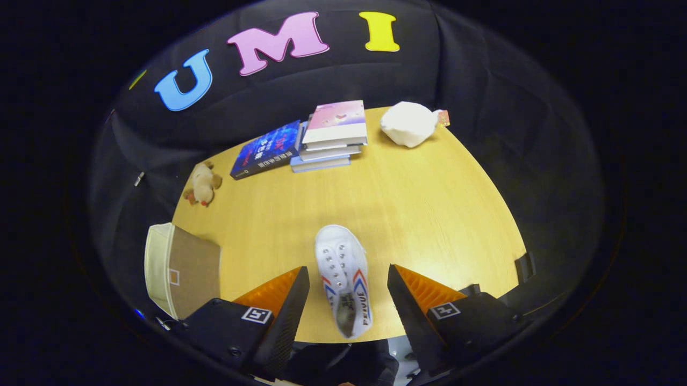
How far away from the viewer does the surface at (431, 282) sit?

3.9 inches.

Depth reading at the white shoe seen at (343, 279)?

9.6 inches.

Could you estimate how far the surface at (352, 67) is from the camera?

21.2 inches.

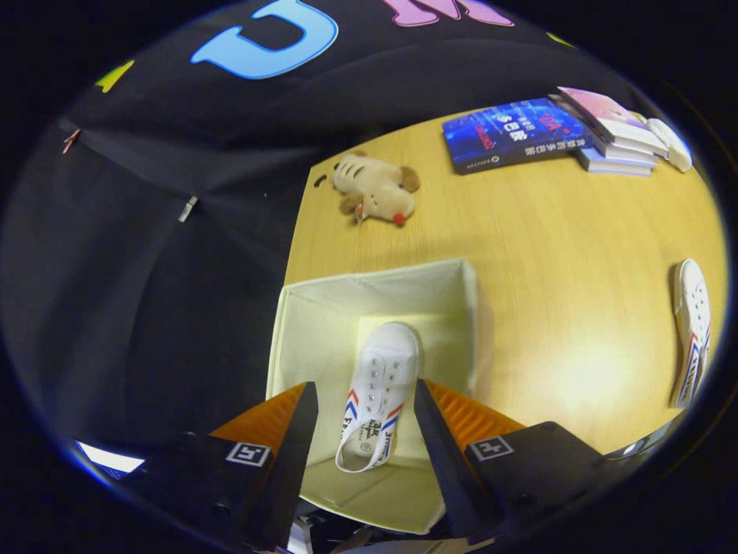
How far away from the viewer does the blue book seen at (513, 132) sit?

12.3 inches.

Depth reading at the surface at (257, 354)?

31.4 inches.

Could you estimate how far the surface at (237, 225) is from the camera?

33.0 inches.

